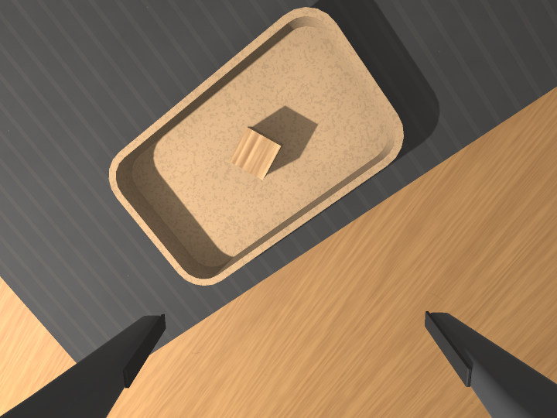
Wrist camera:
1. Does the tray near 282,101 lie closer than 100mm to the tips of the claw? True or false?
false
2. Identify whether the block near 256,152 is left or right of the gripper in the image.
Left, no doubt.
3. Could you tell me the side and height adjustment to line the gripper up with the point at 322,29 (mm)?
28mm right and 153mm up.
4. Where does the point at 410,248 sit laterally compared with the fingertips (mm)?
125mm right, approximately.
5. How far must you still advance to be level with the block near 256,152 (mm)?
Close to 227mm.
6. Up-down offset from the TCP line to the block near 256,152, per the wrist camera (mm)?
Offset is 44mm up.
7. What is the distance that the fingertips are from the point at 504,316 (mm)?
368mm, roughly.
